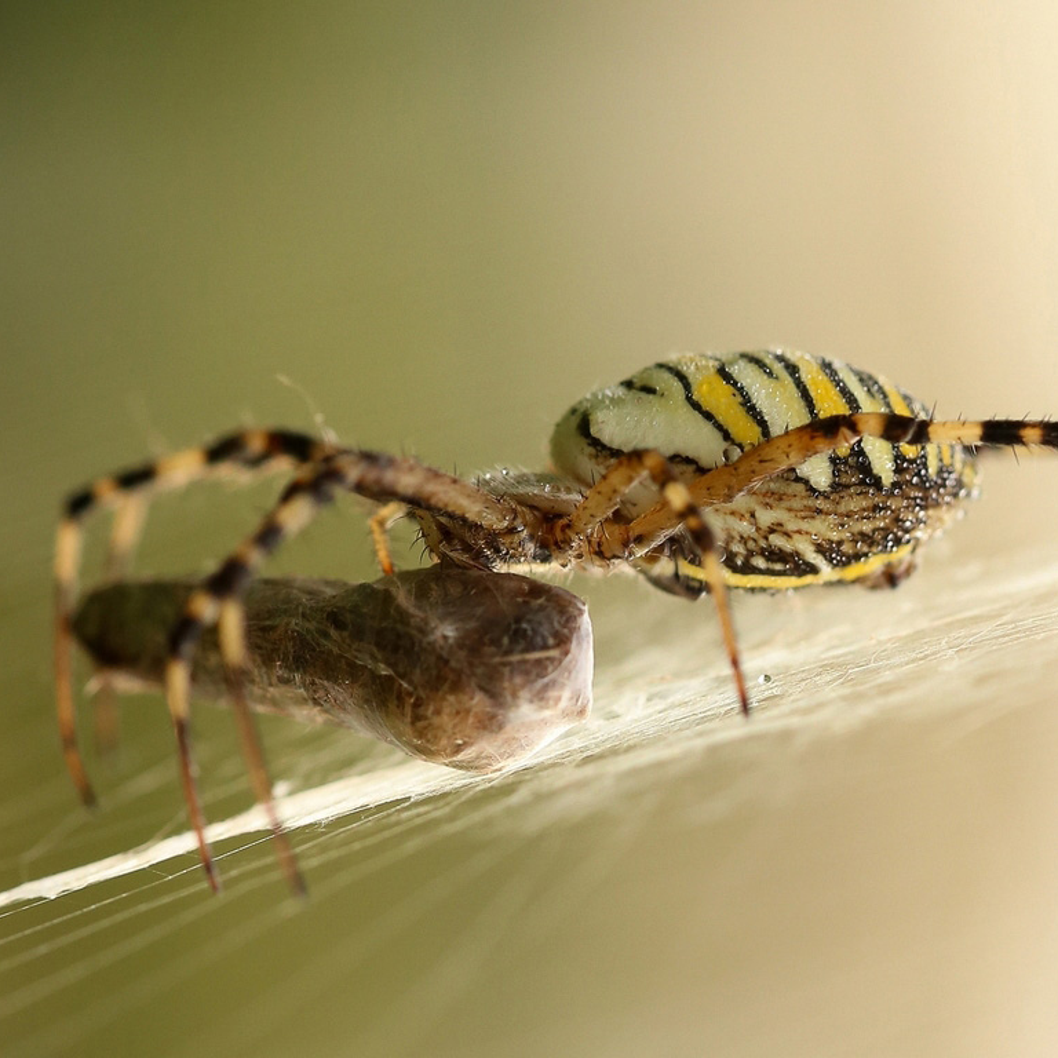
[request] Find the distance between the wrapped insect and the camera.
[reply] 30 mm
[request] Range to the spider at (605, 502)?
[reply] 34 mm
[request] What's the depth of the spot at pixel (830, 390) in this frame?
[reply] 35 mm
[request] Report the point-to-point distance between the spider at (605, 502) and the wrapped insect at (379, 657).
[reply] 8 mm
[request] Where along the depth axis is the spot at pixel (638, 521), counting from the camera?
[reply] 35 mm
